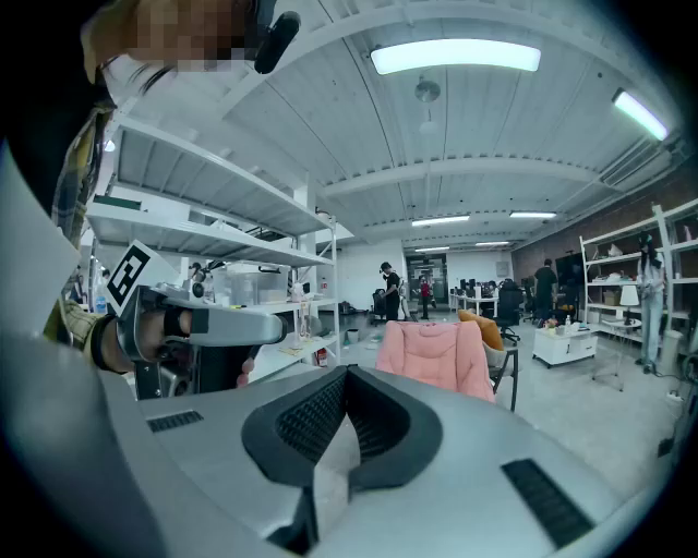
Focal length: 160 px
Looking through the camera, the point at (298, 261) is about 61.3 in away.
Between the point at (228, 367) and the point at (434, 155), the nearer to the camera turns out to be the point at (228, 367).
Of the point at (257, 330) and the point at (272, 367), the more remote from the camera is the point at (272, 367).
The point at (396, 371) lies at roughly 37.3 in from the camera.
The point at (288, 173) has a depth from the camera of 73.1 in.
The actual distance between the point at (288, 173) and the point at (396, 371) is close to 95.8 in.
